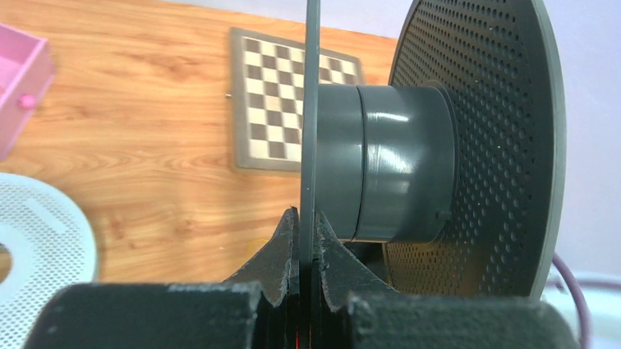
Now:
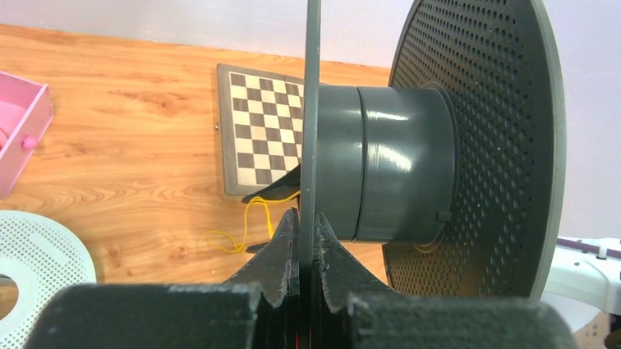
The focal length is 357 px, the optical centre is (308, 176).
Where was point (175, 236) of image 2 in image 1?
[181, 209]
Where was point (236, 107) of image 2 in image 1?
[249, 75]
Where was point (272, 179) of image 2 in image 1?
[285, 153]
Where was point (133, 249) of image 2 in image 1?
[137, 220]
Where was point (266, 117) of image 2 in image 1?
[281, 86]
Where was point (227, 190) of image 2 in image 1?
[238, 163]
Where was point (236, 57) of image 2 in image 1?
[250, 21]
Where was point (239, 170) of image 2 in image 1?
[251, 142]
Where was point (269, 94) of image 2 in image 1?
[285, 63]
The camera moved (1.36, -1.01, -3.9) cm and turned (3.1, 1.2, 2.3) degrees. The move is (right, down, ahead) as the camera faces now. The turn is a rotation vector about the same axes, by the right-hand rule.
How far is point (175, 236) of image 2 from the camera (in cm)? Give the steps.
Same point in image 1: (181, 209)
Lens distortion: small
Corrected for the turn = (181, 209) rotated by (-3.1, -1.2, -2.3) degrees = (173, 234)
Disparity in x = 173 − 175 = -2 px, too small to triangulate
Depth by eye ≈ 54.2 cm
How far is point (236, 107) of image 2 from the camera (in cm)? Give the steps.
Same point in image 1: (249, 75)
Lens distortion: small
Corrected for the turn = (249, 75) rotated by (-3.1, -1.2, -2.3) degrees = (239, 98)
Disparity in y = 98 − 107 = -9 px, too small to triangulate
Depth by eye ≈ 67.5 cm
